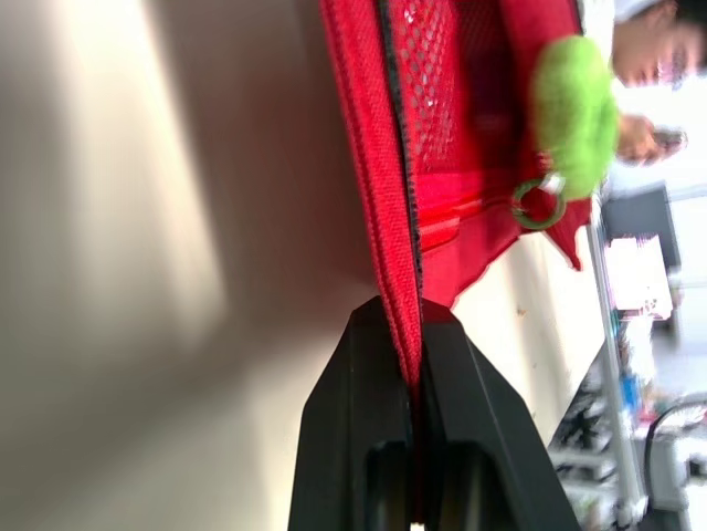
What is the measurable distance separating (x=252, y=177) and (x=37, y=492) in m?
0.07

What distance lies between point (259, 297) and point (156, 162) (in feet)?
0.12

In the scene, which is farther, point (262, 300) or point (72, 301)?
point (262, 300)

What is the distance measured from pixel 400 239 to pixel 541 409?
28.3 cm

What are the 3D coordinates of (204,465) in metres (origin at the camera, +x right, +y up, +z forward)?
(-0.029, -0.039, 0.084)

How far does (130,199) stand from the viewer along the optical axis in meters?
0.08

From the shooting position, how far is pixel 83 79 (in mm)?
76

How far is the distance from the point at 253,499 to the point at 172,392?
0.101ft

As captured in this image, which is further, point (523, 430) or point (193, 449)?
point (193, 449)

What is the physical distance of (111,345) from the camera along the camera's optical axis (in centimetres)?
7.4

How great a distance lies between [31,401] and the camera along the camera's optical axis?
0.07 metres

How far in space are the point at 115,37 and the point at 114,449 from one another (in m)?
0.08

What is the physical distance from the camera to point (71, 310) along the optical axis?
2.74 inches

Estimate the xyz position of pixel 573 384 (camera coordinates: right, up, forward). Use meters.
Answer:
(0.201, -0.108, 0.398)

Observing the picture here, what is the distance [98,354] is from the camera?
7.2cm

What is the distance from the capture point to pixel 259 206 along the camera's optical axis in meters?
0.10

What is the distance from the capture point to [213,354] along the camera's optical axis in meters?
0.09

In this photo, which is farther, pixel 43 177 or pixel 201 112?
pixel 201 112

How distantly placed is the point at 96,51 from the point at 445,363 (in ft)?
0.27

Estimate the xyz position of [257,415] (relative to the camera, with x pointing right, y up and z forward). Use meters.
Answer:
(-0.022, -0.033, 0.096)

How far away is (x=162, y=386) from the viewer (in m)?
0.08
